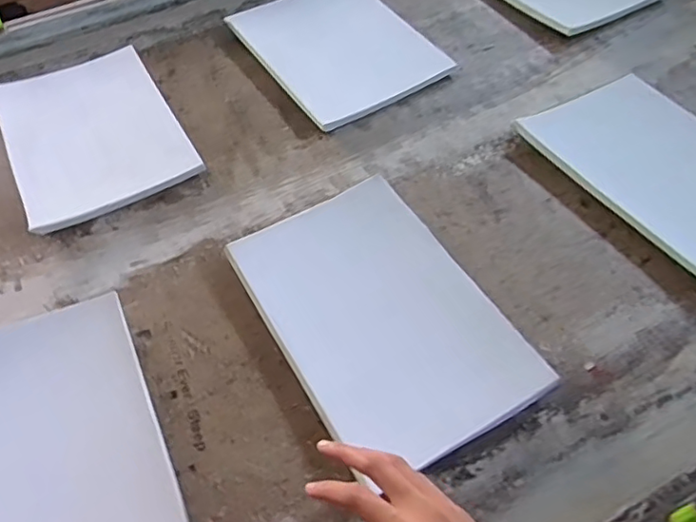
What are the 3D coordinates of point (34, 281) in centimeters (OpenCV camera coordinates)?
(-32.9, 2.4, 57.4)

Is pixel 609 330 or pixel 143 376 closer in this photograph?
pixel 143 376

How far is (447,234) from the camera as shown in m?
0.669

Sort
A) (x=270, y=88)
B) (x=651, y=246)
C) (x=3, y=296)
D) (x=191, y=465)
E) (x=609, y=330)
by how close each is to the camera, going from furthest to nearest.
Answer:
(x=270, y=88), (x=651, y=246), (x=609, y=330), (x=3, y=296), (x=191, y=465)

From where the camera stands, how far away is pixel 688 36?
0.937 metres

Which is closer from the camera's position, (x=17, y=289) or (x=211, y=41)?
(x=17, y=289)

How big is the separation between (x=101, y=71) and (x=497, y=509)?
67.3 cm

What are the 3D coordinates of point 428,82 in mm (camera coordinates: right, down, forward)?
(103, -246, 825)

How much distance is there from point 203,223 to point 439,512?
37.6 cm

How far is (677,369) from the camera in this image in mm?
614

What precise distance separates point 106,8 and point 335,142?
42.7 cm

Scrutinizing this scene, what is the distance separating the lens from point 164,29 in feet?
2.725

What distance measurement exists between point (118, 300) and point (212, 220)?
144mm

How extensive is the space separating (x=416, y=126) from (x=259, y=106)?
0.661 ft

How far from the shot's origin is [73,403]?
1.638ft

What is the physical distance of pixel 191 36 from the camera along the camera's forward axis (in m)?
0.828

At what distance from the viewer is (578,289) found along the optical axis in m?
0.646

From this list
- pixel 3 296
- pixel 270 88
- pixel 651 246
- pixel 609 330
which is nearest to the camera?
pixel 3 296

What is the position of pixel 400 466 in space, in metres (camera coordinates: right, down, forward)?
(0.030, 0.135, 0.431)

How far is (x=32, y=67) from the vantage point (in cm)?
76.3

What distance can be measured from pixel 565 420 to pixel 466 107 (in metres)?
0.402

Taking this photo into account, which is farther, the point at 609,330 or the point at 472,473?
the point at 609,330

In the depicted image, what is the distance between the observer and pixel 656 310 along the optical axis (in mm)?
651
